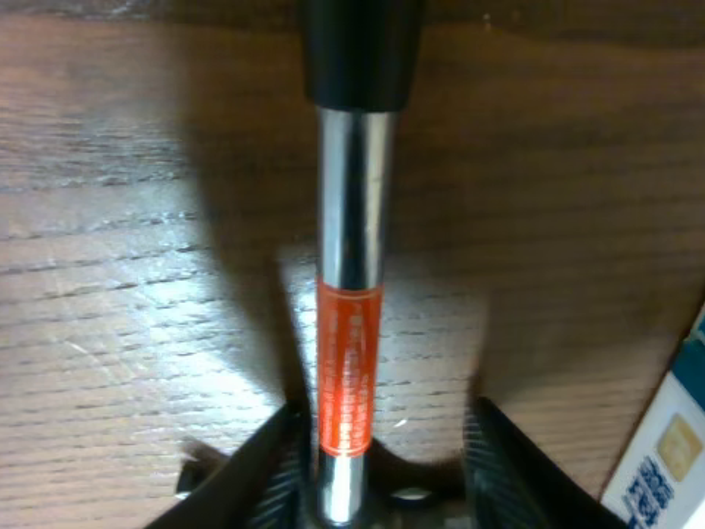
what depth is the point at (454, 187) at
Estimated at 7.1 centimetres.
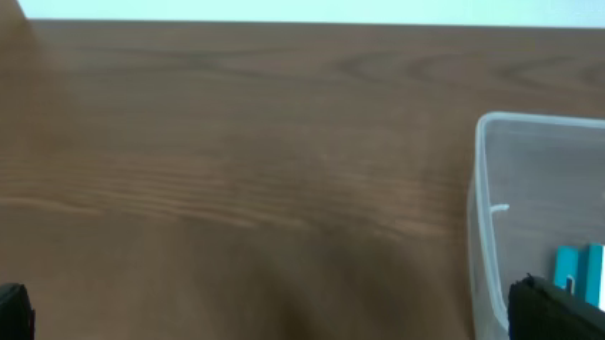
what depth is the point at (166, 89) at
Estimated at 58.8 centimetres.
